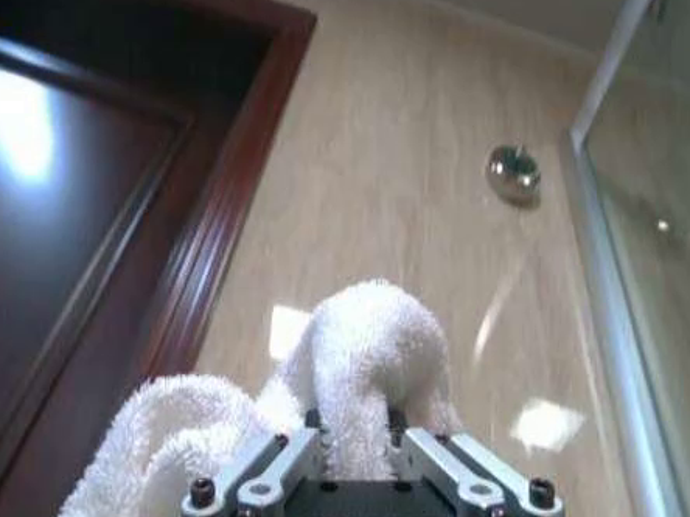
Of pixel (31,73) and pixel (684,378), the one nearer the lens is pixel (684,378).
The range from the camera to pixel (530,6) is 121 centimetres.
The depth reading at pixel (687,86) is 75 centimetres.
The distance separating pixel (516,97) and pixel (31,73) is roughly 99 centimetres.
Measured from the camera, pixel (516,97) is 108 centimetres away.
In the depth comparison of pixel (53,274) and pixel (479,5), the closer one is pixel (53,274).
